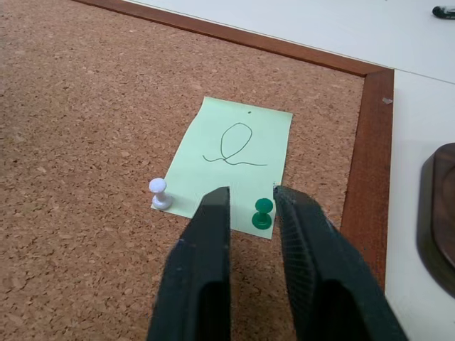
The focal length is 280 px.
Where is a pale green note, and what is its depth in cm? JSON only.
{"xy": [206, 165], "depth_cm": 12.9}
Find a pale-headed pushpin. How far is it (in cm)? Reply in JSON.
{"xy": [161, 200], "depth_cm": 11.1}
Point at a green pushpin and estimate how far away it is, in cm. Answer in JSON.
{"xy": [261, 220], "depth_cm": 11.2}
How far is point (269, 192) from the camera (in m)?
0.122
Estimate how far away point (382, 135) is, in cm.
14.8
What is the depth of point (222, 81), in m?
0.173
